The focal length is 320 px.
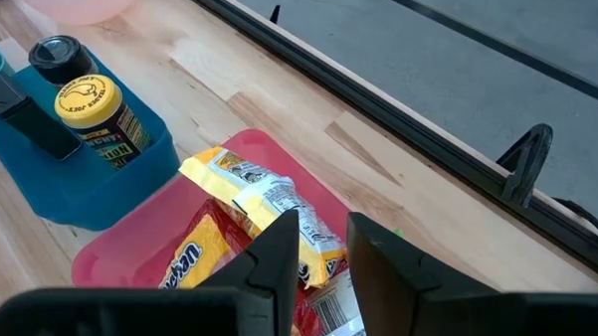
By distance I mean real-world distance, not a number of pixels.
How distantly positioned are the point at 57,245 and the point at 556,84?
1960 millimetres

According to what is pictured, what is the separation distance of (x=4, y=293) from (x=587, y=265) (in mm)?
531

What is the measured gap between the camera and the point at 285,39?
0.42 metres

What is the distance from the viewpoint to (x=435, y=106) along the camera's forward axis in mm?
1472

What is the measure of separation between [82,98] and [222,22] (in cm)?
27.0

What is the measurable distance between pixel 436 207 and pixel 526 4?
2126 millimetres

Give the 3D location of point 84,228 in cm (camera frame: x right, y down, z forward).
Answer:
(-20.2, 5.6, 29.8)

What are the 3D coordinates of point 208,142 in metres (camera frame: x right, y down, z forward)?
(-0.103, -0.029, 0.367)

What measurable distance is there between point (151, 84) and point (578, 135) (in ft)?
5.56

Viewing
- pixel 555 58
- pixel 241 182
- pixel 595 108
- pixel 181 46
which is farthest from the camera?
pixel 555 58

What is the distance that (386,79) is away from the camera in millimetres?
1562

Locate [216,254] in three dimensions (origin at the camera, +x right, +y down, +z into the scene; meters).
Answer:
(-0.053, 0.056, 0.207)

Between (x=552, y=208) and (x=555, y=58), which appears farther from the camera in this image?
(x=555, y=58)

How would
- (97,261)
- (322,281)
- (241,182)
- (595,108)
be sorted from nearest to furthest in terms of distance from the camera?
(322,281) < (241,182) < (97,261) < (595,108)

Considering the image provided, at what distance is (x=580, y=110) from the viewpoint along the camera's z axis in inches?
57.40

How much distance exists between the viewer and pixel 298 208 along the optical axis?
0.20 metres

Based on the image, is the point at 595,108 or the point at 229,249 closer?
the point at 229,249

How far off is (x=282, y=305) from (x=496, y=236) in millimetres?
309

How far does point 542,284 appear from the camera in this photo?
0.941 ft

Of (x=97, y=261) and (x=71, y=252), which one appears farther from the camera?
(x=71, y=252)

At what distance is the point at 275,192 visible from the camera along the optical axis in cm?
20.2

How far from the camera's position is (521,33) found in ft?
5.64

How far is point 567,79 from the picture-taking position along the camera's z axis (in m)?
1.55
